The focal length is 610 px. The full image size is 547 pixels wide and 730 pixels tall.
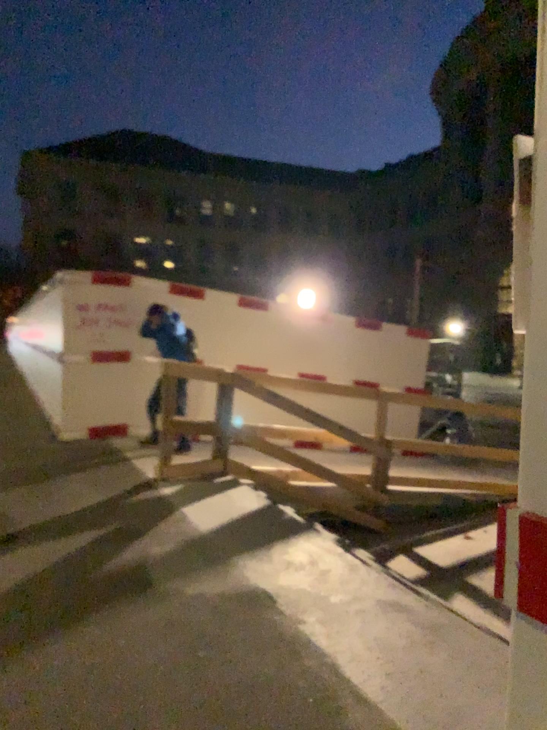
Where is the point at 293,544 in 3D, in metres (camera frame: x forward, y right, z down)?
(3.80, 0.13, 1.16)

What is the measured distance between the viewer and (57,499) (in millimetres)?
4668

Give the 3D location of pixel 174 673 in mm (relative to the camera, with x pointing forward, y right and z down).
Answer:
(2432, -391, 1253)

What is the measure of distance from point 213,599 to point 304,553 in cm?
75

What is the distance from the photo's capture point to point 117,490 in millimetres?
4926

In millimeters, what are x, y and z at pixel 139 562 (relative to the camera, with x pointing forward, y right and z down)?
(3553, -769, 1186)

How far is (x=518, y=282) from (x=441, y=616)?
2.41 metres

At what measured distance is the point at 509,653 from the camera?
914 millimetres

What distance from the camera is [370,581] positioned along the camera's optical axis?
3.28m

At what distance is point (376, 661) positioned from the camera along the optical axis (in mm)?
2510

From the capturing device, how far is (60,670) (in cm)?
247

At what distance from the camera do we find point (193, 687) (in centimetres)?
233

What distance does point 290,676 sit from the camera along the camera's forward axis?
2402mm

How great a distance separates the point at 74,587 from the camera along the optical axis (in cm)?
322
